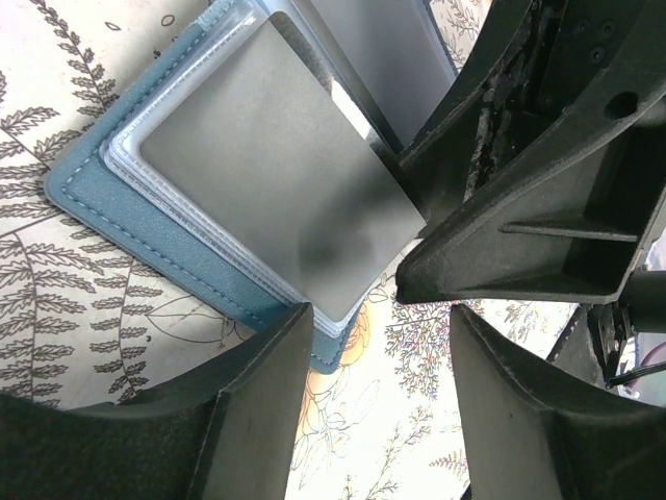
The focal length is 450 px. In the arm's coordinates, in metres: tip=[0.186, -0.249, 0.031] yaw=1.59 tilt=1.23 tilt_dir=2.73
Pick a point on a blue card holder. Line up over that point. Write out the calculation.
Blue card holder: pixel (86, 190)
Spot straight below the gripper: (347, 312)
Offset right in the picture: about -0.083 m
Offset up in the picture: about 0.027 m
Picture right, in the arm's axes = (cos(yaw), sin(yaw)) = (cos(1.59), sin(1.59)) = (-0.019, 1.000)
Picture up, in the arm's axes = (-sin(yaw), cos(yaw)) = (-1.000, -0.019)
Move = offset right * picture right + offset up * picture up = -0.083 * (-0.019, 1.000) + 0.027 * (-1.000, -0.019) = (-0.025, -0.084) m
New position = tip + move = (0.186, -0.249) + (-0.025, -0.084) = (0.161, -0.333) m
Distance to move = sqrt((-0.025)^2 + (-0.084)^2) = 0.088 m
Lined up before the move (within 0.02 m)? 0.088 >= 0.02, so no
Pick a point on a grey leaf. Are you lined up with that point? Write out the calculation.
Grey leaf: pixel (20, 322)
Spot straight below the gripper: (347, 312)
Offset right in the picture: about -0.090 m
Offset up in the picture: about -0.004 m
Picture right, in the arm's axes = (cos(yaw), sin(yaw)) = (cos(1.59), sin(1.59)) = (-0.019, 1.000)
Picture up, in the arm's axes = (-sin(yaw), cos(yaw)) = (-1.000, -0.019)
Move = offset right * picture right + offset up * picture up = -0.090 * (-0.019, 1.000) + (-0.004) * (-1.000, -0.019) = (0.006, -0.090) m
New position = tip + move = (0.186, -0.249) + (0.006, -0.090) = (0.192, -0.339) m
Distance to move = sqrt(0.006^2 + (-0.090)^2) = 0.090 m
Lined up (within 0.02 m)? 0.090 >= 0.02, so no
